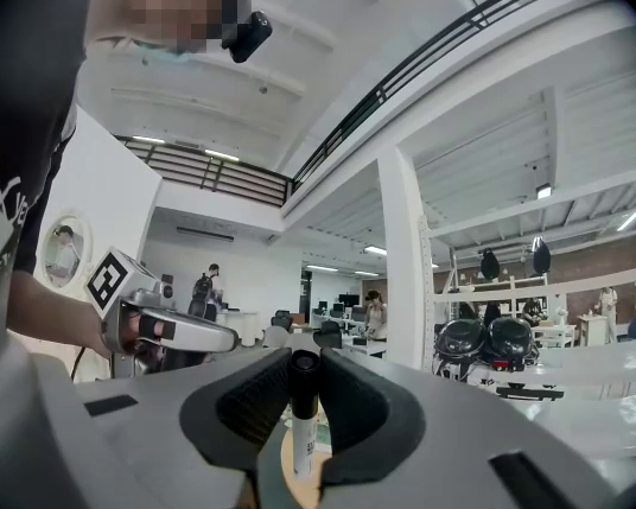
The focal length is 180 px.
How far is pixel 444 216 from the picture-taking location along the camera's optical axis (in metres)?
2.871

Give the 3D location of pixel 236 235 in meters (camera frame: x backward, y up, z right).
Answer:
(-4.022, 0.470, -1.931)

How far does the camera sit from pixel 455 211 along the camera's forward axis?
2643 millimetres

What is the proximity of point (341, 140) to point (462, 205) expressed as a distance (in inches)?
84.74

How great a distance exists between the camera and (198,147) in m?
4.975

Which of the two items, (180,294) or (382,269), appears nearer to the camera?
(180,294)

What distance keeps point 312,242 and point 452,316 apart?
3691 millimetres

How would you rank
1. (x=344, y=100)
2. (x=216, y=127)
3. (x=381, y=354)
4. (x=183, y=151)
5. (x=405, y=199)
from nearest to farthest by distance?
(x=405, y=199) → (x=381, y=354) → (x=183, y=151) → (x=344, y=100) → (x=216, y=127)

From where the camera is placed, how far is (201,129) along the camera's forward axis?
4.619m

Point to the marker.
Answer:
(303, 420)

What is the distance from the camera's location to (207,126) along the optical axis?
14.854ft

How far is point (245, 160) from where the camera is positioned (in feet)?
18.186

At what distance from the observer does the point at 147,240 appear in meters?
2.870

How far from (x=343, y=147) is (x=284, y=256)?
3.274 m

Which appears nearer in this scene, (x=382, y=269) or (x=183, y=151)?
(x=183, y=151)

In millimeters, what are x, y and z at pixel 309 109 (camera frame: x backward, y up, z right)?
(-3579, 3383, -160)

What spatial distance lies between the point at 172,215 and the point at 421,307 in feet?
14.655

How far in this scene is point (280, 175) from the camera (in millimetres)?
3730
